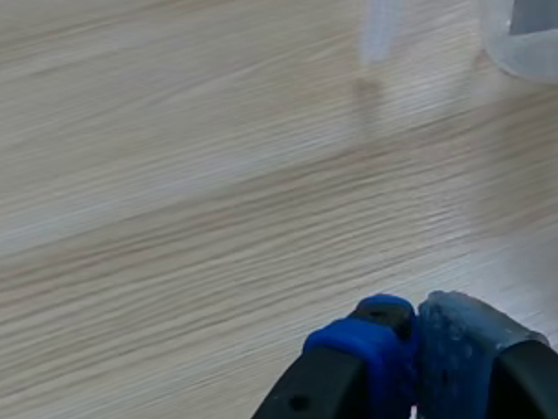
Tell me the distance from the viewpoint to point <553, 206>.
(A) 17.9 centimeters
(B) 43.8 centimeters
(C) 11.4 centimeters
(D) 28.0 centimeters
D
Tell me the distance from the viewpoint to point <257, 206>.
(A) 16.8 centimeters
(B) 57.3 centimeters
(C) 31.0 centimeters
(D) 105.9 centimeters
C
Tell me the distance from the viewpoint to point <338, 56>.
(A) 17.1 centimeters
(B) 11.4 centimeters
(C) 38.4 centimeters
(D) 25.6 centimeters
C
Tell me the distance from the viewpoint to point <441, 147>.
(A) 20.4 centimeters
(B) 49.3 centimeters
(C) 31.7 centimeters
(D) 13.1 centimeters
C
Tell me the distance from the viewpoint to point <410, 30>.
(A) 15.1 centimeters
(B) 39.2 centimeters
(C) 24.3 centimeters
B
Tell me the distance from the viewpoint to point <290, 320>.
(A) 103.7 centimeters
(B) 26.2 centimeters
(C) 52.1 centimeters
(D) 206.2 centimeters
B
